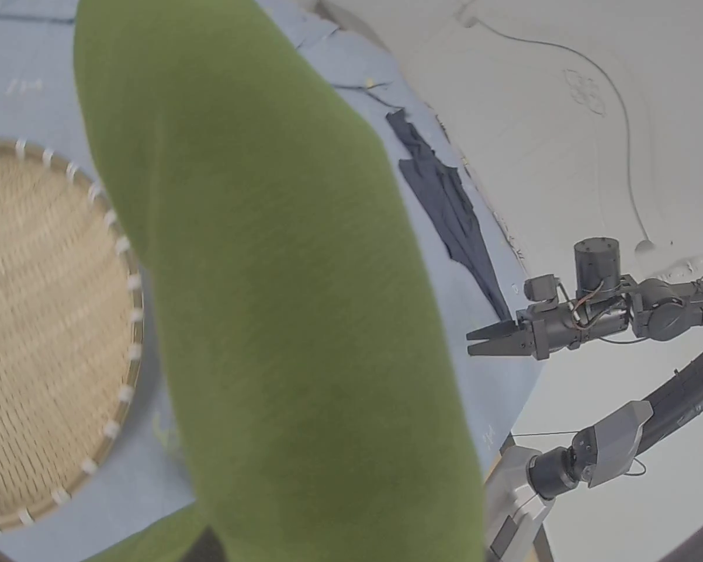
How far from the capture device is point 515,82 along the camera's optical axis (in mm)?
951

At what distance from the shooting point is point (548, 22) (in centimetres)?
79.3

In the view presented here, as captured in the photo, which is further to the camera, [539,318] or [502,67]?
[502,67]

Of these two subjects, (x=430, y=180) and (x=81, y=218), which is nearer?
(x=81, y=218)

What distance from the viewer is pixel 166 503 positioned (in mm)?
197

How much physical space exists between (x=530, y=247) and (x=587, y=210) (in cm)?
25.0

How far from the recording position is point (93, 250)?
21.2cm

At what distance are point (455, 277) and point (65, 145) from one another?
0.73 m

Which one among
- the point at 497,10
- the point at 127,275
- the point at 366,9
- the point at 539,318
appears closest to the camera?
the point at 127,275

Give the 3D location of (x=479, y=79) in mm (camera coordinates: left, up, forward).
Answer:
(-551, 829, 1048)

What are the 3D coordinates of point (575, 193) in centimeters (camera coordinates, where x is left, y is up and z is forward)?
(-79.7, 29.1, 89.6)

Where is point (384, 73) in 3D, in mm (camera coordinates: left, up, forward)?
(-117, 675, 851)

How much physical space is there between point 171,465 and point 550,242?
3.992 ft

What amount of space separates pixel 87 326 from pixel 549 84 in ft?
4.59

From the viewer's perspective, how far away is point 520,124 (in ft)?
3.21

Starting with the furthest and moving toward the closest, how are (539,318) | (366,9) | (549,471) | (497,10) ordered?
(366,9) > (497,10) > (549,471) > (539,318)

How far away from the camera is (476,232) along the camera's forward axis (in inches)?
34.16

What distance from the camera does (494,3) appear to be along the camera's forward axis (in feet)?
2.99

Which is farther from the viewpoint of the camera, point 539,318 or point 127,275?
point 539,318

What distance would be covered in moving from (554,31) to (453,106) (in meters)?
0.53

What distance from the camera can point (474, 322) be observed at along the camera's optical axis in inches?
25.38

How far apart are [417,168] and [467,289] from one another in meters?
0.35

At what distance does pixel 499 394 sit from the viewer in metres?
0.59
